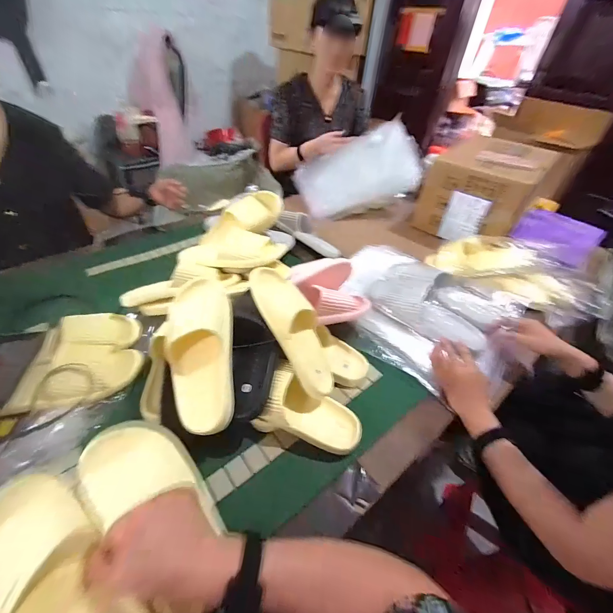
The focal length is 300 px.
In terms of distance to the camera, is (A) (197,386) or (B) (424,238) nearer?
(A) (197,386)

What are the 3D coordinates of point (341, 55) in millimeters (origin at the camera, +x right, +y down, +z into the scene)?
(132, -943, 1124)

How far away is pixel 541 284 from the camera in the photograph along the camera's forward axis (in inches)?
32.00

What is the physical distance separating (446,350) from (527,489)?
10.00 inches

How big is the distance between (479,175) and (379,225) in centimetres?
35.1

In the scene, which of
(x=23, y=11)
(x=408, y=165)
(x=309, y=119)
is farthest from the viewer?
(x=23, y=11)

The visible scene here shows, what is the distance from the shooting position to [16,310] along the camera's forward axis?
0.680 meters

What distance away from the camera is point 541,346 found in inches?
26.87

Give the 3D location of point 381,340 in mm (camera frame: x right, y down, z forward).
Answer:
(163, 75, 654)

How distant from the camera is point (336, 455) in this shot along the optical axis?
0.500 meters

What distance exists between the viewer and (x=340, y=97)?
4.204ft

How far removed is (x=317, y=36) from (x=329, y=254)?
0.871 meters

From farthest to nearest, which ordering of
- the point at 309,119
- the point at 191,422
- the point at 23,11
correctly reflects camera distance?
the point at 23,11 → the point at 309,119 → the point at 191,422

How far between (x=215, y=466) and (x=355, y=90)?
1473 mm

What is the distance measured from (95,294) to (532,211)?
147.7 centimetres

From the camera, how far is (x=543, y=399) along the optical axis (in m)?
0.705

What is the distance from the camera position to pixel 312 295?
0.593m

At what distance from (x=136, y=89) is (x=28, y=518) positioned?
2.428 m

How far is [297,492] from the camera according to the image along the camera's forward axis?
0.504 meters

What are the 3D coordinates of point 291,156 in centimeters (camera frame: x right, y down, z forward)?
(-6.5, -64.8, 129.3)

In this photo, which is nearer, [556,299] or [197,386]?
[197,386]

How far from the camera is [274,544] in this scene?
31.6cm

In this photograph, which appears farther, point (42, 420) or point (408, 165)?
point (408, 165)
